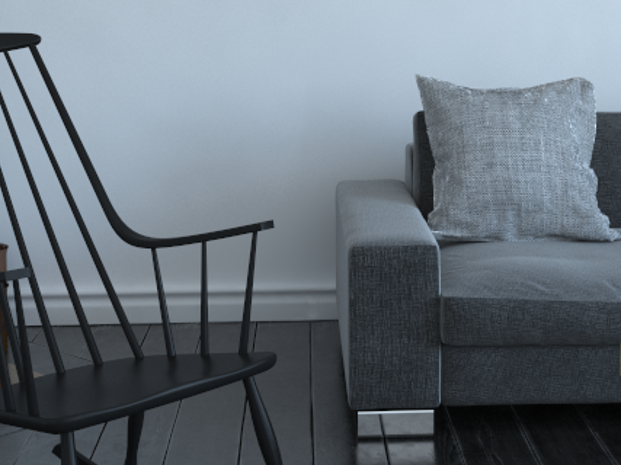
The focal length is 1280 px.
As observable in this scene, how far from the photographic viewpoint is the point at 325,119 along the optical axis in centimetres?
422

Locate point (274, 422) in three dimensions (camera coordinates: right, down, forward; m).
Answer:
(-0.09, 0.47, 3.36)

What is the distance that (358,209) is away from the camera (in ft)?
11.7

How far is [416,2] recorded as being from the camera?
414 cm

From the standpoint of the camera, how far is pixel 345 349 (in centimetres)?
335

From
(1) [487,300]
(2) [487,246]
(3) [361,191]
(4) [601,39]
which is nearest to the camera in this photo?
(1) [487,300]

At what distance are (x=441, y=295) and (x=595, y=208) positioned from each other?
2.16ft

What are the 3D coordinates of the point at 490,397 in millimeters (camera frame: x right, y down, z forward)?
(441, 396, 3193)

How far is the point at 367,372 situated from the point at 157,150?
4.51 ft

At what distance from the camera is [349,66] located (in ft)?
13.7

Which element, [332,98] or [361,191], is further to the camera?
[332,98]

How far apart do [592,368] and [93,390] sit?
4.32 ft

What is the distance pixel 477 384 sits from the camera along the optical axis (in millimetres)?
3185

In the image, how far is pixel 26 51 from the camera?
4165 mm

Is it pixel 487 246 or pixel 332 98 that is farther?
pixel 332 98

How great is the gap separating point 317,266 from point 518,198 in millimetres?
971

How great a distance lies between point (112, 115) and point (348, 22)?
0.83 meters

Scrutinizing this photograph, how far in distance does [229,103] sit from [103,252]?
64cm

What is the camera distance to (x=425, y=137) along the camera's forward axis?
152 inches

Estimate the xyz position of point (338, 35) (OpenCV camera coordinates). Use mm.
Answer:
(90, -644, 4165)

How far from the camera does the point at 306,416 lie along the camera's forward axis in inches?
134

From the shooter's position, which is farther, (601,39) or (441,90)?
(601,39)

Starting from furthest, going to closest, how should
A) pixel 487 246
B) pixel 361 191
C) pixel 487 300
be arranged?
1. pixel 361 191
2. pixel 487 246
3. pixel 487 300
